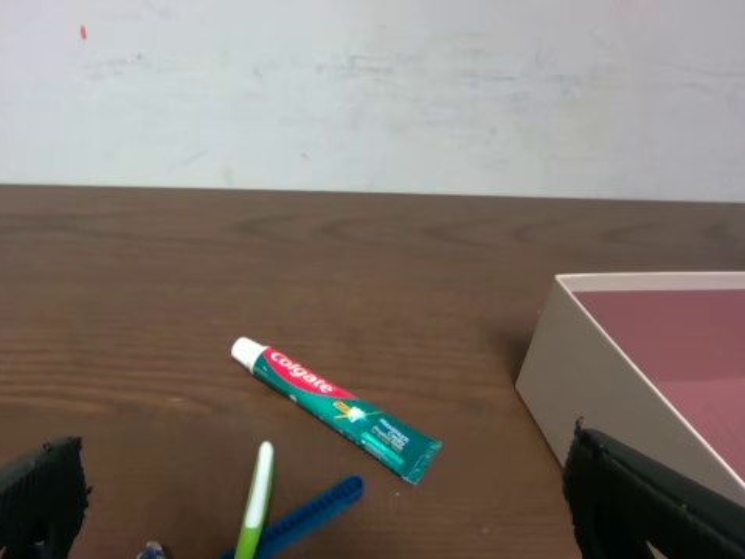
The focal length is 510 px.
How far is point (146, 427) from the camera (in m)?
0.302
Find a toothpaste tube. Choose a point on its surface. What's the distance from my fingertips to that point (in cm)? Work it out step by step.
Where the fingertips would meet: at (310, 459), depth ≈ 9.5 cm
Toothpaste tube: at (336, 410), depth ≈ 29.9 cm
Ahead = object depth - fingertip depth = 29.9 - 9.5 = 20.4 cm
Right of the fingertips ≈ 1.3 cm
Down from the fingertips ≈ 4.3 cm
Total distance = √(ahead² + right² + down²) = √(20.4² + 1.3² + 4.3²) = 20.9 cm
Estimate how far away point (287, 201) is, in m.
0.584
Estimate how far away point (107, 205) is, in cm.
54.9
